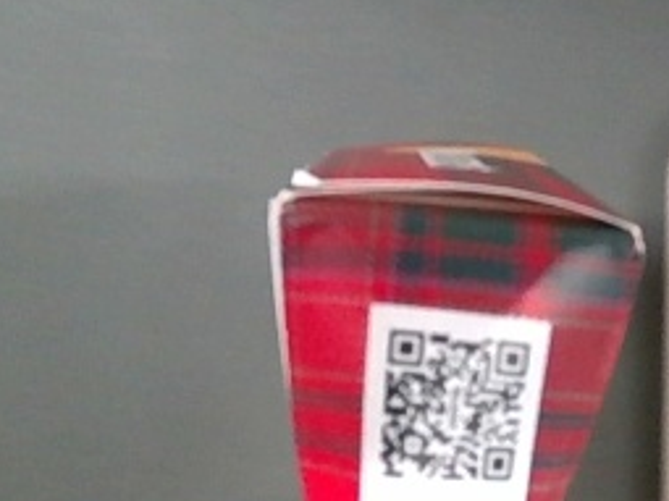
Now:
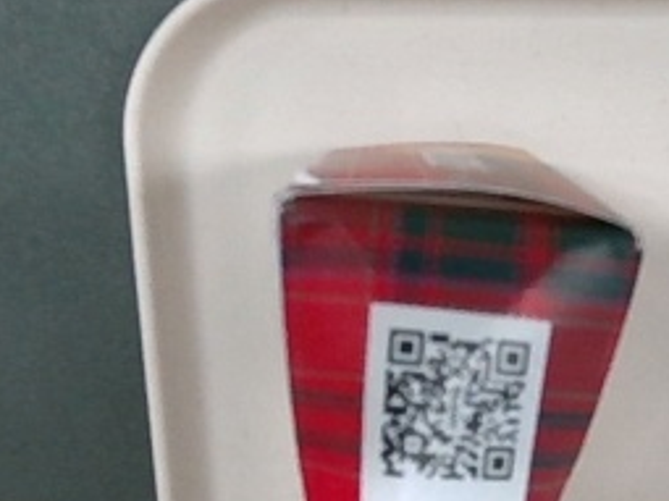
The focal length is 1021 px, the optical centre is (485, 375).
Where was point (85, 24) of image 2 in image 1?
[630, 104]
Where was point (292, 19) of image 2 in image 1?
out of view
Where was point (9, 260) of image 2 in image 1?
hidden
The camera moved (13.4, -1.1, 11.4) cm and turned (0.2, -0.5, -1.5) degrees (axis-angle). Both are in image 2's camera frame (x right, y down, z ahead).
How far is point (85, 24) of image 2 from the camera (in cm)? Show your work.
Match in image 1: (630, 104)
Lens distortion: small
Without the rotation = (630, 104) rotated by (-0.2, 0.5, 1.5) degrees = (646, 111)
Shift in x = 646 - 85 = 561 px
Pixels from centre = 646 - 485 = 161 px
Depth = (focal length * move right - pixels from centre * move ahead) / shift = (1021 * 13.4 - 161 * 11.4) / 561 = (13681.4 - 1835.4) / 561 = 11846 / 561 = 21.1 cm
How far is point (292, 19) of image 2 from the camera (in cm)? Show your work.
Match in image 1: out of view, so can't triangulate
Depth ≈ 21.0 cm
